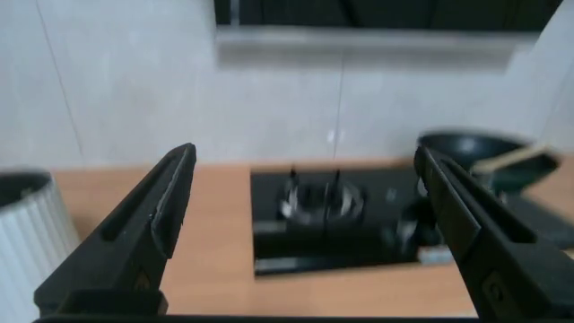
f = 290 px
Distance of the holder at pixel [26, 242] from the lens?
36.0 centimeters.
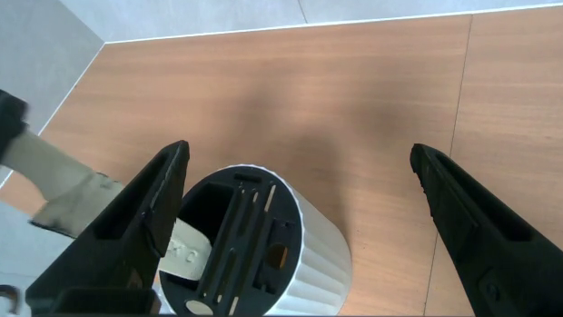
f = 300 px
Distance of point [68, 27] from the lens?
89.8 centimeters.
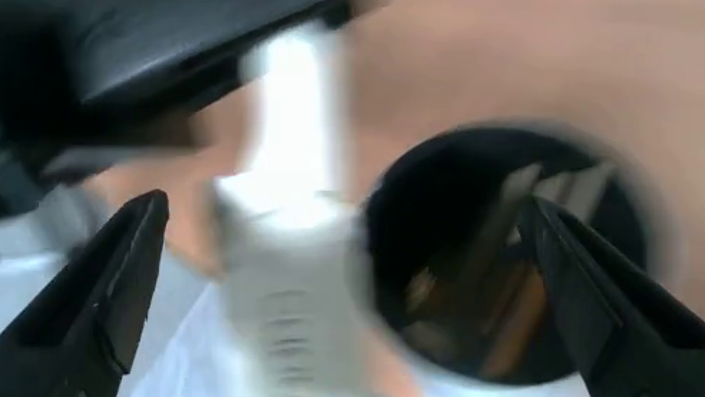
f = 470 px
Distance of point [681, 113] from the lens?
47.4 centimeters.
